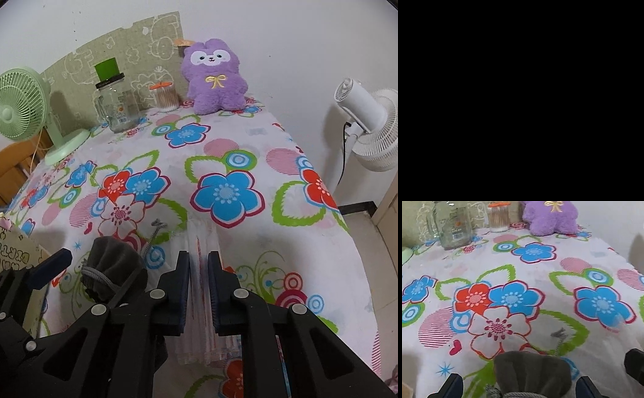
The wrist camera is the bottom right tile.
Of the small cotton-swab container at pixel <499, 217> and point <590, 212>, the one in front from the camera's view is the small cotton-swab container at pixel <499, 217>.
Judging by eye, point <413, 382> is 137 millimeters from the camera.
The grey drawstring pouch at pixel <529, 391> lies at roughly 97 millimeters from the camera.
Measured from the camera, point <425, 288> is 264 millimeters away.
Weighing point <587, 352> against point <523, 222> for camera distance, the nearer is point <587, 352>.
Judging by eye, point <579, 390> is 98 millimeters from the camera.
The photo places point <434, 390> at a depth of 131 millimeters.
